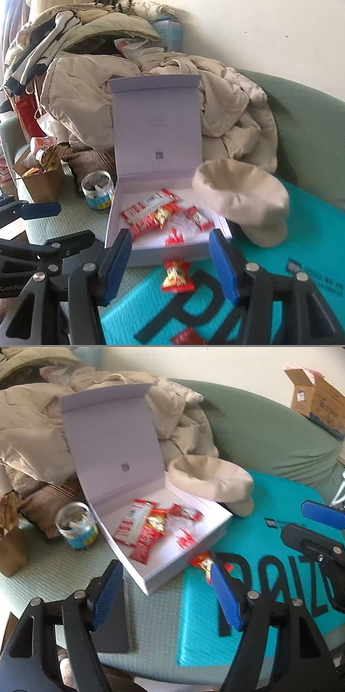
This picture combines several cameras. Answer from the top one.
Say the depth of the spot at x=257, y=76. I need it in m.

0.480

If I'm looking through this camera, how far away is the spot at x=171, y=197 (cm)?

44.3

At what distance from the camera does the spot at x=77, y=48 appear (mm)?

489

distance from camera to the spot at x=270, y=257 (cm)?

29.6

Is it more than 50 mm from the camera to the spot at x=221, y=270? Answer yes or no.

yes

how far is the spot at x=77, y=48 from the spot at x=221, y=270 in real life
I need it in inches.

30.5

